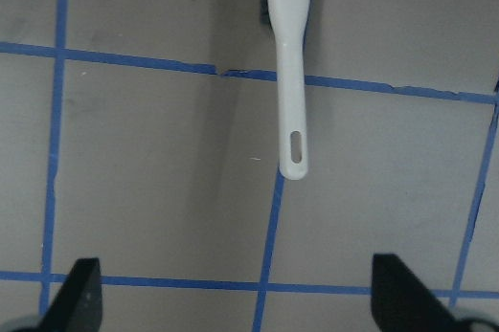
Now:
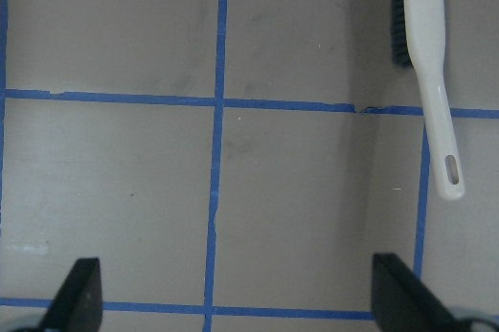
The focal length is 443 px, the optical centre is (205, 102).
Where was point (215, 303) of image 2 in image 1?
[53, 271]
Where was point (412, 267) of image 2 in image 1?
[264, 238]
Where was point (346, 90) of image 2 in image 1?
[207, 49]
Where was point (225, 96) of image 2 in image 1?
[67, 46]
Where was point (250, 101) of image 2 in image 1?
[96, 55]
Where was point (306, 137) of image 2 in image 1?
[160, 98]
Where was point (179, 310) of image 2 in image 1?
[12, 277]
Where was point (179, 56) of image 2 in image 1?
out of view
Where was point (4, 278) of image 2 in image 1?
out of view
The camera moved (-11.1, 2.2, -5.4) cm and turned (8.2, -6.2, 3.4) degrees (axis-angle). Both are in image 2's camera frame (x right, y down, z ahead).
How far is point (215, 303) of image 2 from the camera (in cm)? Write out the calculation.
In image 1: (53, 271)
Lens distortion: small
Corrected for the turn = (53, 271) rotated by (-8.2, 6.2, -3.4) degrees = (109, 350)
Parallax in x = 109 - 215 = -106 px
Pixels from centre = 109 - 205 = -96 px
Depth = (focal length · move right - pixels from centre · move ahead) / parallax = (443 · (-11.1) - (-96) · (-5.4)) / (-106) = (-4917.3 - 518.4) / (-106) = -5435.7 / (-106) = 51.3 cm
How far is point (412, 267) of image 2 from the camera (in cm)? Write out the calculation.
In image 1: (264, 238)
Lens distortion: small
Corrected for the turn = (264, 238) rotated by (-8.2, 6.2, -3.4) degrees = (329, 309)
Parallax in x = 329 - 412 = -83 px
Pixels from centre = 329 - 205 = 124 px
Depth = (focal length · move right - pixels from centre · move ahead) / parallax = (443 · (-11.1) - 124 · (-5.4)) / (-83) = (-4917.3 - (-669.6)) / (-83) = -4247.7 / (-83) = 51.2 cm
